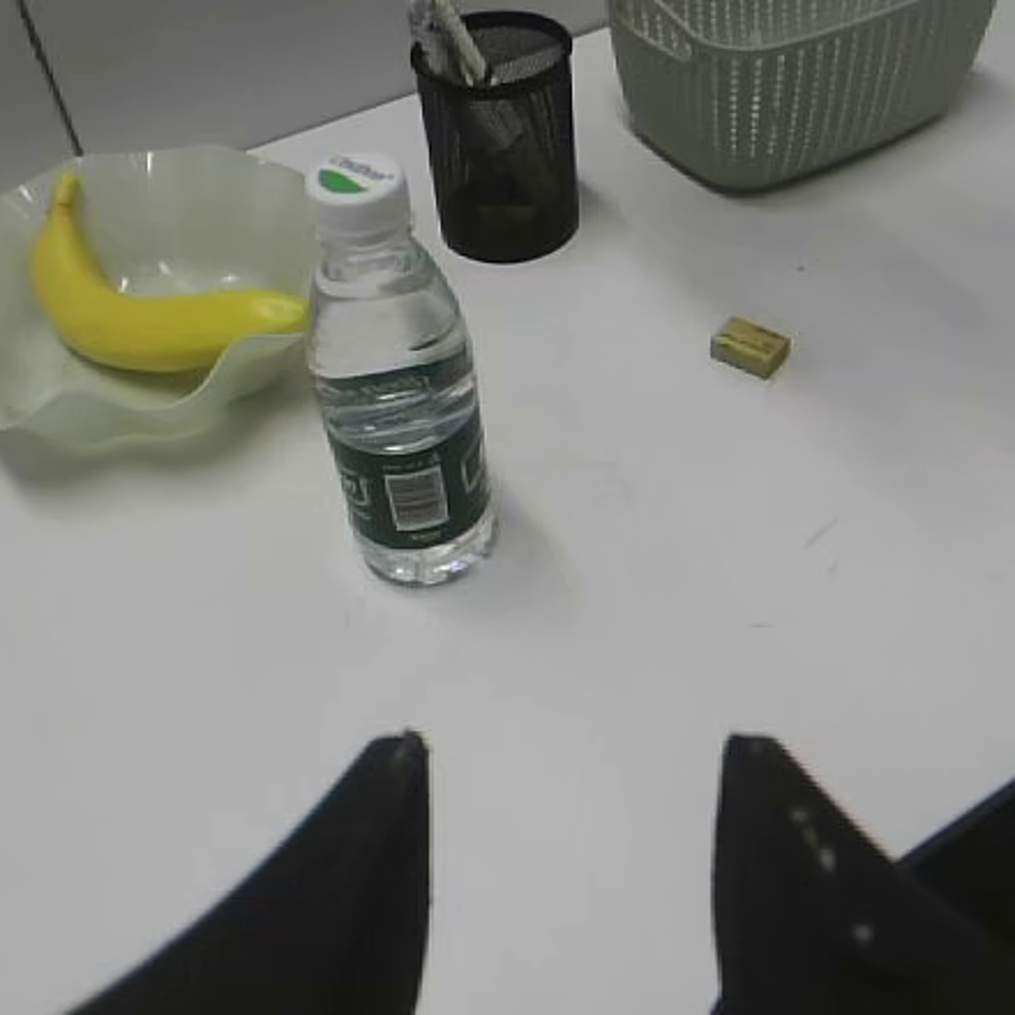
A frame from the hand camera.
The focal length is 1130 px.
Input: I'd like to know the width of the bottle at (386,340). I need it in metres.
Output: 0.052 metres
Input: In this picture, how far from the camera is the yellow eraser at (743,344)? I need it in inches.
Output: 20.7 inches
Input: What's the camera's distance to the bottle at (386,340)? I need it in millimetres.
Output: 365 millimetres
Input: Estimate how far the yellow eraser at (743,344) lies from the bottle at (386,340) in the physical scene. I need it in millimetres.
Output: 217 millimetres
